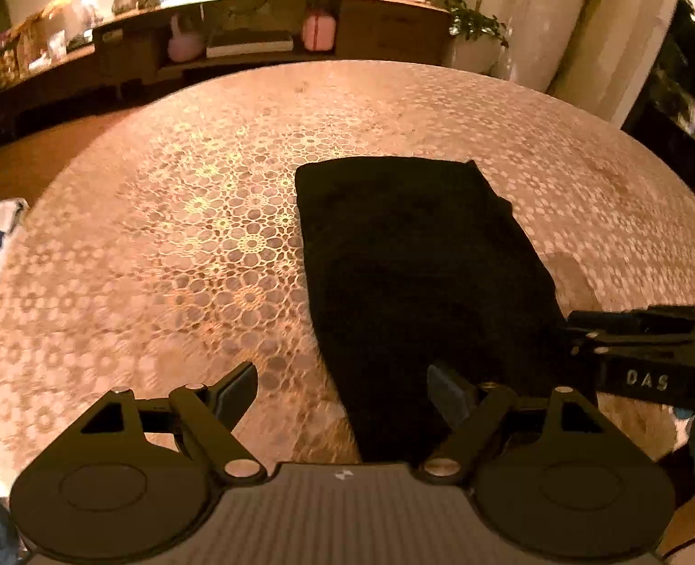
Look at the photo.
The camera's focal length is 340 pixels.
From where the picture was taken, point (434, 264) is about 21 centimetres away.
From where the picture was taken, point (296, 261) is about 22 centimetres away.
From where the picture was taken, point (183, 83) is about 128 centimetres away.
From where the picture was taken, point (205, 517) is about 4 centimetres away.
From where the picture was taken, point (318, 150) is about 28 centimetres away.
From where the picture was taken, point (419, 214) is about 23 centimetres away.
